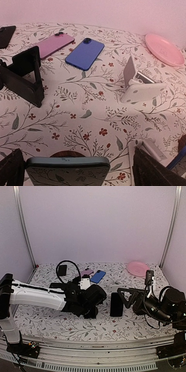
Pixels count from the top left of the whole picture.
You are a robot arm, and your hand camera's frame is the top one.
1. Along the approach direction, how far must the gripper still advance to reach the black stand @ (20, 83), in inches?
5.6 inches
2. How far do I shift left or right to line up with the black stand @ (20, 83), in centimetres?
left 10.3 centimetres
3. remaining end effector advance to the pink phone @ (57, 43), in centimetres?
34.8 centimetres
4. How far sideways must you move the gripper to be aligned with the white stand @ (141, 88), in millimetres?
right 128 millimetres
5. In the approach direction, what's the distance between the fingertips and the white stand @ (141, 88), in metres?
0.165 metres
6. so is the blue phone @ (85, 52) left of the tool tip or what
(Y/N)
N
